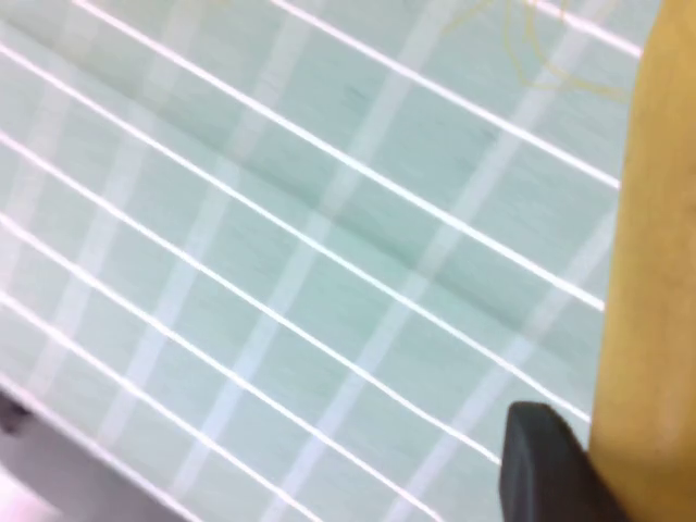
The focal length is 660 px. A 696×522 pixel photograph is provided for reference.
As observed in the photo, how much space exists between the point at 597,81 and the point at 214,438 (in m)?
0.233

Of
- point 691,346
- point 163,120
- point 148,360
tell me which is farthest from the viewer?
point 148,360

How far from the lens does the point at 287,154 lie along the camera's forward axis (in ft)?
0.897

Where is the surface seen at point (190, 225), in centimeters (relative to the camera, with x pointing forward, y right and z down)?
(29.9, -7.0, -2.3)

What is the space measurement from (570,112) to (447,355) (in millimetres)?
104

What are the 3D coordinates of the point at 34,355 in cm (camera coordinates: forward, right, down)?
(35.6, -16.7, 4.3)

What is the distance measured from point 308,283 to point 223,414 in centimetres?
8.5

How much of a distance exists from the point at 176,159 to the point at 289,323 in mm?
88

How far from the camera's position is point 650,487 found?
81 millimetres

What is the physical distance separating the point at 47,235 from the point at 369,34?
0.628 ft

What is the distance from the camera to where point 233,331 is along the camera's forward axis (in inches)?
12.04

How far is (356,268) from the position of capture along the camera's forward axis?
27.5 centimetres

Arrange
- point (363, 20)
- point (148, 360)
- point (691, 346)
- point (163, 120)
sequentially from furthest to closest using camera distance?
1. point (148, 360)
2. point (163, 120)
3. point (363, 20)
4. point (691, 346)

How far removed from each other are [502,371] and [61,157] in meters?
0.226

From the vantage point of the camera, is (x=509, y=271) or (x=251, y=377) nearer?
(x=509, y=271)

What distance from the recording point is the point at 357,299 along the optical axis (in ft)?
0.912

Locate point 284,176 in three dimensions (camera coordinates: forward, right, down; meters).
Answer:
(0.276, -0.026, -0.041)

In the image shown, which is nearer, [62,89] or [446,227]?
[446,227]

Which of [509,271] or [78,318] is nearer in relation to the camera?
[509,271]

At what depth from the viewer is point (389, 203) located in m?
0.262

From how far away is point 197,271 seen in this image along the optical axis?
0.304m

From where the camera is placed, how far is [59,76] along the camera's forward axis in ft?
1.003

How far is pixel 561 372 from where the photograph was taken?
0.255 m
